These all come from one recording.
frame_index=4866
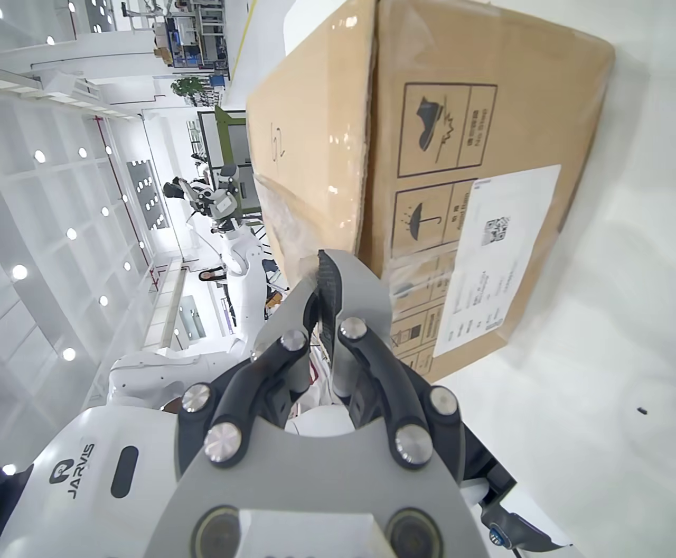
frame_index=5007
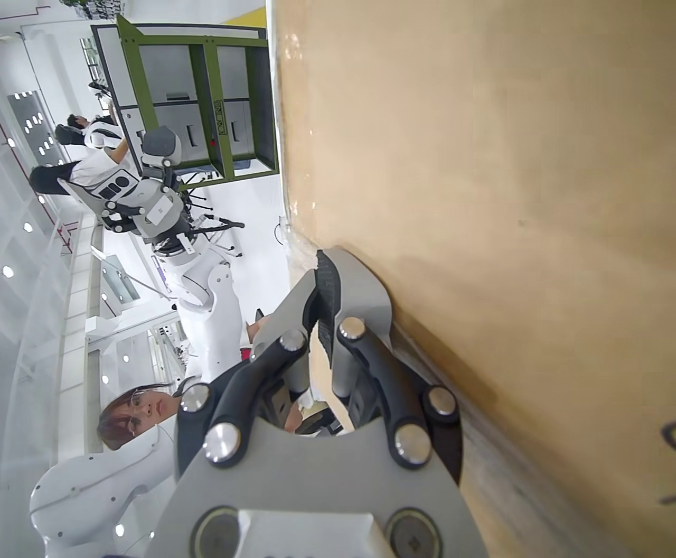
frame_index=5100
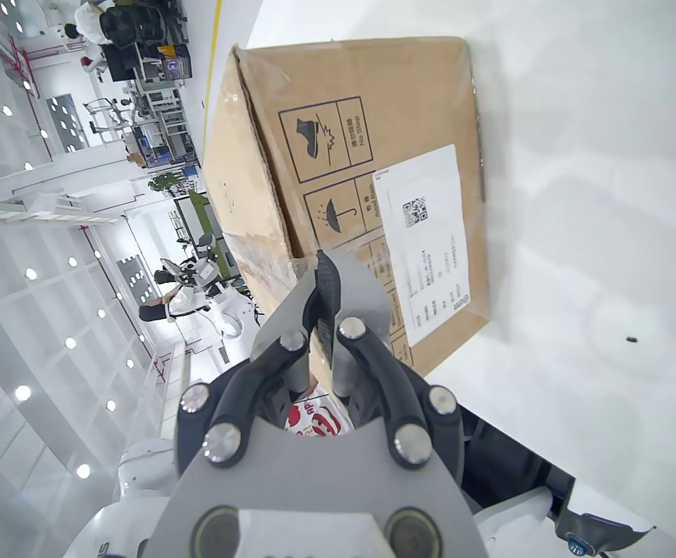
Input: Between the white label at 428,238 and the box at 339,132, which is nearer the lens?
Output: the box
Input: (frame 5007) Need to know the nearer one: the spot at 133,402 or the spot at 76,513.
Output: the spot at 76,513
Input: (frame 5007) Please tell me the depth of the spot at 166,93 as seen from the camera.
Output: about 123.1cm
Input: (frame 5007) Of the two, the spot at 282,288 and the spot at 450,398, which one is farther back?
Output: the spot at 282,288
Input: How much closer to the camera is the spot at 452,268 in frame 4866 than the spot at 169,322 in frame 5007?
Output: 495.8cm
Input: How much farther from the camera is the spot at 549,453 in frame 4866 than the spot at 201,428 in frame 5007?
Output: 15.0cm
